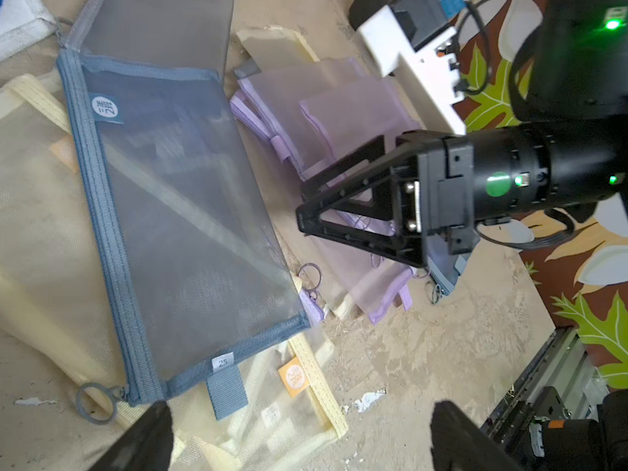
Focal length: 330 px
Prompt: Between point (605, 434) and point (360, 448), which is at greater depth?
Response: Point (605, 434)

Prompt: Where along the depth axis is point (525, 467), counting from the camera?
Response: 386 millimeters

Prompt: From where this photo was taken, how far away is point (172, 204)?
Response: 232 millimeters

